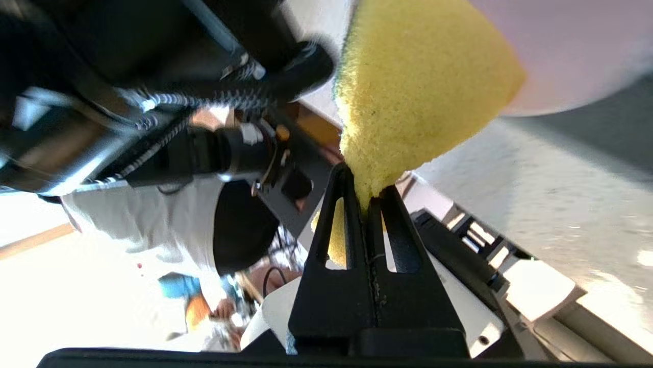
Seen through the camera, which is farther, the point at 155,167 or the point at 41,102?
the point at 155,167

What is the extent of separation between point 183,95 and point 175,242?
102.1cm

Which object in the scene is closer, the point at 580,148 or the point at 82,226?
the point at 580,148

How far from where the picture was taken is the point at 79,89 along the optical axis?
0.421ft

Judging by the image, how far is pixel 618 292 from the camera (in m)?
0.24

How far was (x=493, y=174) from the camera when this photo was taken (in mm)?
283

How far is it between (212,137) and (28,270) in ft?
11.62

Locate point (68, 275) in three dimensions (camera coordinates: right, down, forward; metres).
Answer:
(-2.409, 0.831, 3.030)

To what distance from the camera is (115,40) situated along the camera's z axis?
4.75 inches

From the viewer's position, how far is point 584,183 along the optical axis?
9.09 inches

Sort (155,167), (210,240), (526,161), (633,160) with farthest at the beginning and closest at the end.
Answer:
(210,240) > (155,167) > (526,161) > (633,160)

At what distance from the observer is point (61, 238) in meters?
3.06

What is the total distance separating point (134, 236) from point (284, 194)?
75.0cm

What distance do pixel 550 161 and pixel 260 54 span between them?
0.750 ft

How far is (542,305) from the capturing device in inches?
40.39

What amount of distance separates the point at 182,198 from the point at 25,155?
95.0 cm

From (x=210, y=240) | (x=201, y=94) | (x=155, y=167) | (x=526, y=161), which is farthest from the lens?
(x=210, y=240)

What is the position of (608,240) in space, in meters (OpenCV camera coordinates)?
(0.200, 0.039, 0.233)

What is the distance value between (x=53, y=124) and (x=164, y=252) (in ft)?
3.41

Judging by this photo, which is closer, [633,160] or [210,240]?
[633,160]

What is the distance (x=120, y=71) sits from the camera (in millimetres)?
126

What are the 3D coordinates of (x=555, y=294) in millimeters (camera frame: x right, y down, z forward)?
(685, 328, 988)

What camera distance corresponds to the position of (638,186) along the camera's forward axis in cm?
20.9
